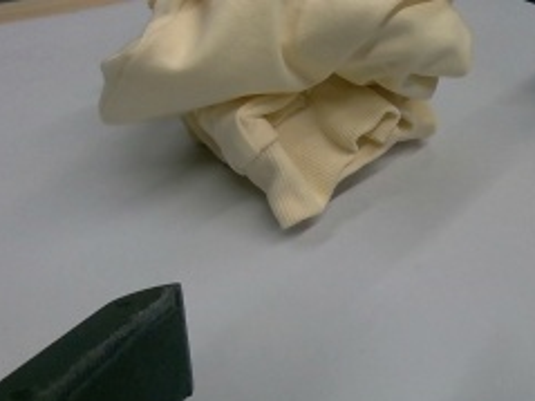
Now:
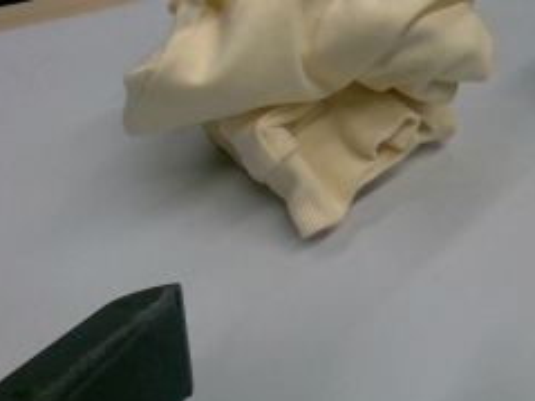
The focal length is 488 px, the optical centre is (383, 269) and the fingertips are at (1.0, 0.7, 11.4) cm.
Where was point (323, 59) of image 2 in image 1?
[303, 49]
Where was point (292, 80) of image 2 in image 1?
[273, 69]
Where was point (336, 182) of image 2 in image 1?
[317, 174]
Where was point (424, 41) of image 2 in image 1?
[403, 33]
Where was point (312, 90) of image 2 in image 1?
[292, 81]
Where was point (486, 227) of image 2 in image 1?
[467, 222]
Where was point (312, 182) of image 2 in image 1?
[292, 172]
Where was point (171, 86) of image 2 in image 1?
[149, 71]
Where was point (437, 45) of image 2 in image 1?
[416, 38]
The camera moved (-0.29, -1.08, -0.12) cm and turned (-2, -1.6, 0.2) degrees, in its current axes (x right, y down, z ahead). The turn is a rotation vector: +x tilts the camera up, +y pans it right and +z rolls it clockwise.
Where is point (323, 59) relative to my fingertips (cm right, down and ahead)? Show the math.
Match in image 1: (303, 49)
Lens distortion: small
Without the rotation = (303, 49) rotated by (2, 1.6, -0.2) degrees = (315, 29)
Parallax in y = 29 - 59 = -30 px
Pixels from centre = 29 - 269 = -240 px
Depth = (focal length * move down - pixels from centre * move ahead) / parallax = (488 * (-1.08) - (-240) * (-0.12)) / (-30) = (-527.04 - 28.8) / (-30) = -555.84 / (-30) = 18.5 cm
Right of the camera = (x - centre x) * depth / focal length = (323 - 383) * 18.5 / 488 = -2.3 cm
Down from the camera = (y - centre y) * depth / focal length = (59 - 269) * 18.5 / 488 = -8.0 cm
From the fingertips = (right, down, depth) - fingertips = (-2.3, -8.0, 18.5) - (1.0, 0.7, 11.4) = (-3.3, -8.7, 7.1) cm
Would the fingertips close on that exact spot? no
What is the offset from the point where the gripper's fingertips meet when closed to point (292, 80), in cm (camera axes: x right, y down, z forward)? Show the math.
Match in image 1: (273, 69)
Lens distortion: small
Without the rotation = (273, 69) rotated by (2, 1.6, -0.2) degrees = (285, 50)
Parallax in y = 50 - 80 = -30 px
Pixels from centre = 50 - 269 = -219 px
Depth = (focal length * move down - pixels from centre * move ahead) / parallax = (488 * (-1.08) - (-219) * (-0.12)) / (-30) = (-527.04 - 26.28) / (-30) = -553.32 / (-30) = 18.4 cm
Right of the camera = (x - centre x) * depth / focal length = (292 - 383) * 18.4 / 488 = -3.4 cm
Down from the camera = (y - centre y) * depth / focal length = (80 - 269) * 18.4 / 488 = -7.1 cm
From the fingertips = (right, down, depth) - fingertips = (-3.4, -7.1, 18.4) - (1.0, 0.7, 11.4) = (-4.4, -7.8, 7.0) cm
Would the fingertips close on that exact spot? no
